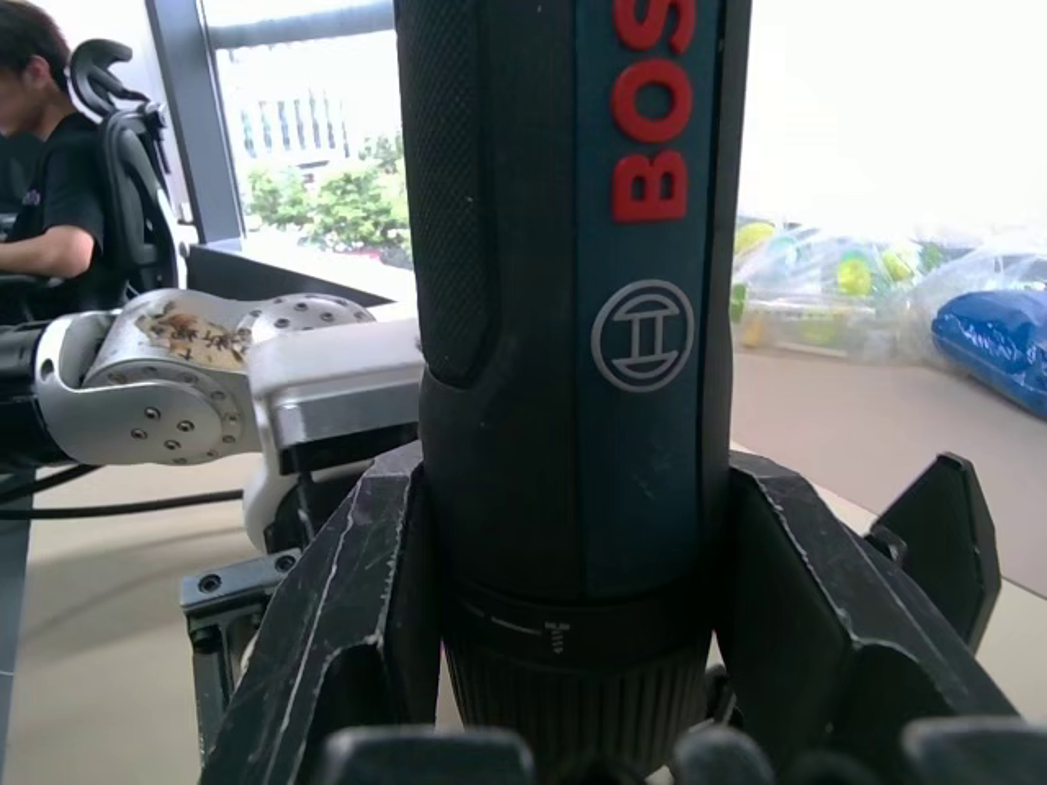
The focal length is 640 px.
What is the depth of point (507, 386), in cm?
6.5
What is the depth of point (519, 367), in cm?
6.4
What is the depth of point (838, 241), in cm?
55.3
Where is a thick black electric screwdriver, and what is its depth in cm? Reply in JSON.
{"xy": [573, 126], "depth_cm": 5.7}
